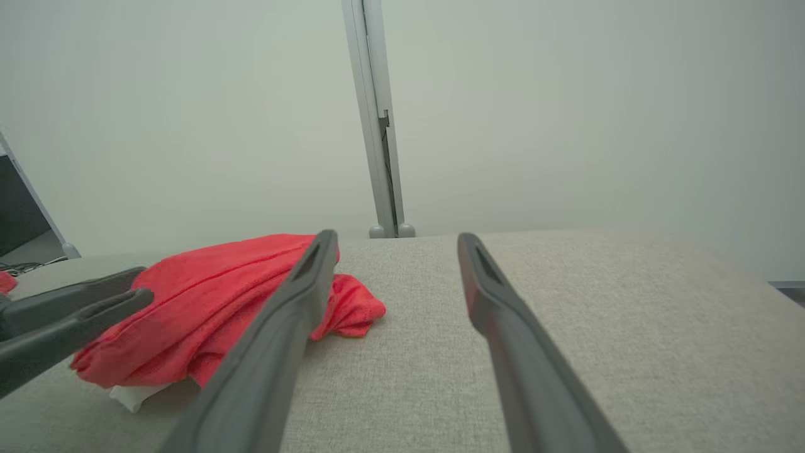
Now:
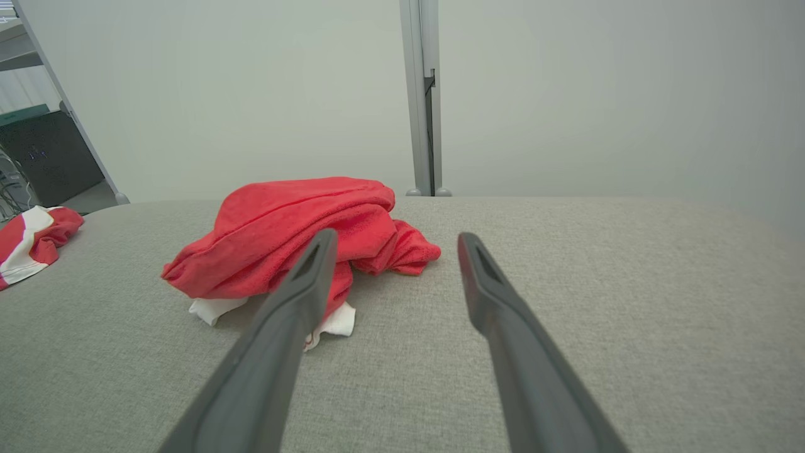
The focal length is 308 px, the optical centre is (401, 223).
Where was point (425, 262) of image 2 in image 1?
[369, 321]
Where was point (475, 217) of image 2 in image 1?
[427, 262]
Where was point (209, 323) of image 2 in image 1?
[130, 410]
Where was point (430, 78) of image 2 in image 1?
[384, 118]
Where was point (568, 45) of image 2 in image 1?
[512, 85]
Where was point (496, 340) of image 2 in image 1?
on the gripper
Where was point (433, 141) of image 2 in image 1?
[392, 179]
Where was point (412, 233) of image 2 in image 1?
[357, 289]
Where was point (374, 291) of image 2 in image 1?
[314, 360]
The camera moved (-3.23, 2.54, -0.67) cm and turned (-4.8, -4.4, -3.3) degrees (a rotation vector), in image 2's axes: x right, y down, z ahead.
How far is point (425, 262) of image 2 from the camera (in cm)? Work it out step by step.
Match in image 1: (369, 321)
Lens distortion: small
Without the rotation = (369, 321) rotated by (4.8, 4.4, 3.3) degrees = (389, 292)
Disparity in x = 389 - 425 = -36 px
Pixels from centre = 389 - 401 = -12 px
Depth = (focal length * move right - pixels from centre * move ahead) / disparity = (308 * (-3.23) - (-12) * (-0.67)) / (-36) = (-994.84 - 8.04) / (-36) = -1002.88 / (-36) = 27.9 cm
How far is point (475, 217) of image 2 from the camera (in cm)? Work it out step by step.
Match in image 1: (427, 262)
Lens distortion: small
Without the rotation = (427, 262) rotated by (4.8, 4.4, 3.3) degrees = (449, 238)
Disparity in x = 449 - 475 = -26 px
Pixels from centre = 449 - 401 = 48 px
Depth = (focal length * move right - pixels from centre * move ahead) / disparity = (308 * (-3.23) - 48 * (-0.67)) / (-26) = (-994.84 - (-32.16)) / (-26) = -962.68 / (-26) = 37.0 cm
